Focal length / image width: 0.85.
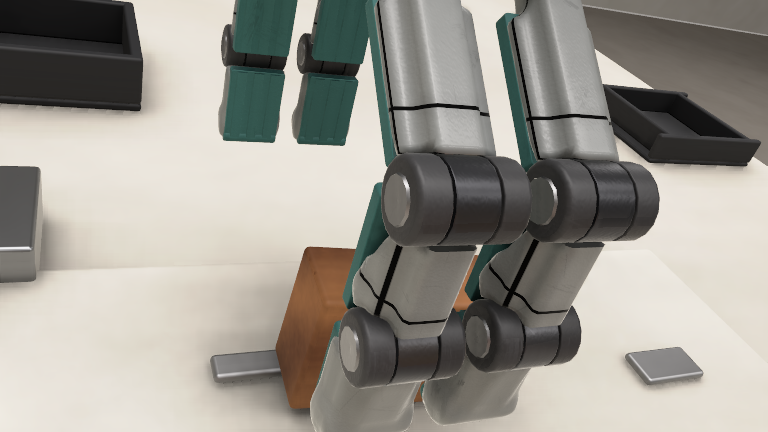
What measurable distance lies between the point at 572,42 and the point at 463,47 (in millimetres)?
25

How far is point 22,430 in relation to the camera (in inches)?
7.97

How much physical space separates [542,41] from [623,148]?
0.466 meters

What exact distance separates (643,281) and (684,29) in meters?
5.473

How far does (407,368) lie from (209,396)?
0.133 m

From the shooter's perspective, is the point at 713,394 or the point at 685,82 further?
the point at 685,82

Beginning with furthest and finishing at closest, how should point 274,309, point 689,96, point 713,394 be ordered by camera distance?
point 689,96, point 713,394, point 274,309

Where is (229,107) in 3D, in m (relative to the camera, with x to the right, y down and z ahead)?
(-0.054, -0.038, 0.231)

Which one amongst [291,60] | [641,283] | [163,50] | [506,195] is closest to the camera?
[506,195]

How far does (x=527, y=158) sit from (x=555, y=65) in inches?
0.70

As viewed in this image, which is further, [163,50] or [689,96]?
[689,96]

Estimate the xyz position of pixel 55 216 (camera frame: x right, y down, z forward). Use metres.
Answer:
(-0.154, 0.000, 0.307)

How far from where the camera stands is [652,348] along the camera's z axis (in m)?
0.315

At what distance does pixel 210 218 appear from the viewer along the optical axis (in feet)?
1.099

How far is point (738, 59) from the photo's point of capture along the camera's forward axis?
470.9 centimetres

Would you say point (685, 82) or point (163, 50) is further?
point (685, 82)

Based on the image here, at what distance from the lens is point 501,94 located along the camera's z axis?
1.943 feet

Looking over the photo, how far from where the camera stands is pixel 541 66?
0.122 metres

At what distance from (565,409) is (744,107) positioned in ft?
13.135

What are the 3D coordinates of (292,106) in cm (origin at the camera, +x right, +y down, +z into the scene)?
(-6.5, -7.8, 46.7)

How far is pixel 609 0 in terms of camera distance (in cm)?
505.5

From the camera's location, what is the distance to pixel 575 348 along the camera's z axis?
13.6 centimetres

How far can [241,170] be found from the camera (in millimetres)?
380
